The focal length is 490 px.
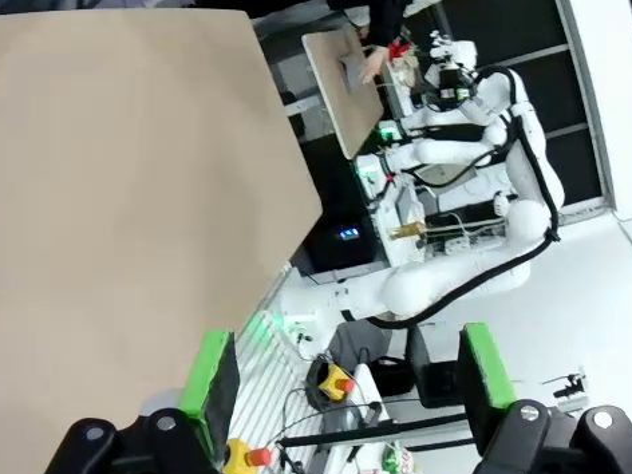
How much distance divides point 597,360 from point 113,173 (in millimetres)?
3584

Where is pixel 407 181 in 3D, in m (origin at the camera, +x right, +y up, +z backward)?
(0.536, 0.324, -2.796)

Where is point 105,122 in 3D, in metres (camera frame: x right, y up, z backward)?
(-0.305, 0.160, -0.640)

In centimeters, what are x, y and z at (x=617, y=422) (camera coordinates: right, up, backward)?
(6.6, -4.2, -8.7)

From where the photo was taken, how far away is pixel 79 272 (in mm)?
547

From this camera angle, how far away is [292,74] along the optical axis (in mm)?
2525

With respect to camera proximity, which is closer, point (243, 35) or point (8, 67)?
point (8, 67)

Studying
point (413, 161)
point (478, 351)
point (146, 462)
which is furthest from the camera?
point (413, 161)

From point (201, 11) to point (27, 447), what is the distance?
89.8 centimetres

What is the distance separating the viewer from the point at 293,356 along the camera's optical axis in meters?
1.261

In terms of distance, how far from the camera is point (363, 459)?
4.436 ft

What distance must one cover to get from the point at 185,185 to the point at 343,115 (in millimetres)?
1473

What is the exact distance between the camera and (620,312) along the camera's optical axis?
3.386 meters

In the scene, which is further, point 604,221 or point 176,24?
point 604,221

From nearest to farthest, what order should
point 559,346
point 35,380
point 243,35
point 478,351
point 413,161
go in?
1. point 478,351
2. point 35,380
3. point 243,35
4. point 413,161
5. point 559,346

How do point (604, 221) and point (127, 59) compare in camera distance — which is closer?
point (127, 59)

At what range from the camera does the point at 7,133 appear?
47.8 centimetres

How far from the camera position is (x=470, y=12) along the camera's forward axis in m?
4.226

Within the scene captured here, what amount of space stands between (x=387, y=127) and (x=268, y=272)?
6.629 ft

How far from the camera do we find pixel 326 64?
2103 millimetres

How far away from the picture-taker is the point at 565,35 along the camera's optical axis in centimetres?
405.5

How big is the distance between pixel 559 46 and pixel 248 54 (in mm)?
4197

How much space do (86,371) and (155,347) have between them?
5.26 inches
